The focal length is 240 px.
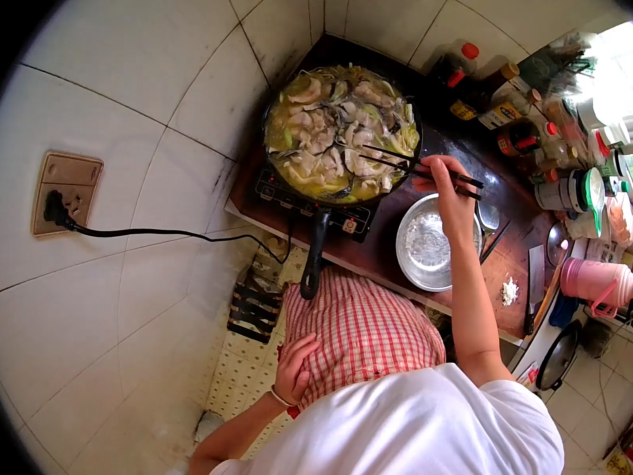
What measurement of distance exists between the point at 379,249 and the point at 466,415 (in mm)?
456

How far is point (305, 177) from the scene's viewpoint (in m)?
0.446

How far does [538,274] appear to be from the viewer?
1.801 feet

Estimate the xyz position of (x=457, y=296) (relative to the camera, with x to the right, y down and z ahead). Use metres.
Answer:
(0.213, 0.088, 0.316)

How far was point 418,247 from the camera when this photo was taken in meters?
0.583

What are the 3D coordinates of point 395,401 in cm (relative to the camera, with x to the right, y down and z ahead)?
(7.9, 17.0, 20.0)

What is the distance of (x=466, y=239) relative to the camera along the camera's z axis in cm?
28.6

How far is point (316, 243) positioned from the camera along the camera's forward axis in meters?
0.432

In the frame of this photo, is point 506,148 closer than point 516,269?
Yes

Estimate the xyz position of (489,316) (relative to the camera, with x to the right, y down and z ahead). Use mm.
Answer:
(267, 121, 291)

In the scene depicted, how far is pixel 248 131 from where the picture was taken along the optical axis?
54.0 centimetres

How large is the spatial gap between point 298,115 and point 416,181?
261 mm

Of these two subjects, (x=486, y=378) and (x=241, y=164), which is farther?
(x=241, y=164)

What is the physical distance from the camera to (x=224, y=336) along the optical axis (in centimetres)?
137.7

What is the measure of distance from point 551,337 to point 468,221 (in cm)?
92.1

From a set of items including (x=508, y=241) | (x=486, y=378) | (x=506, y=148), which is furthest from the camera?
(x=508, y=241)

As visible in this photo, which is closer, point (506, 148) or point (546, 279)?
point (506, 148)

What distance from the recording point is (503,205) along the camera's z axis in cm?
55.5

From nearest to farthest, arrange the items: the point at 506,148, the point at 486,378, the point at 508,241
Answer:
the point at 486,378
the point at 506,148
the point at 508,241

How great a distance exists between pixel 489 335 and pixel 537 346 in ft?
2.393

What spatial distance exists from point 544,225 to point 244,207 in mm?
946

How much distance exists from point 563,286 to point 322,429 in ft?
3.222

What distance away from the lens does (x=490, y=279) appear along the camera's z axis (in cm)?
58.2
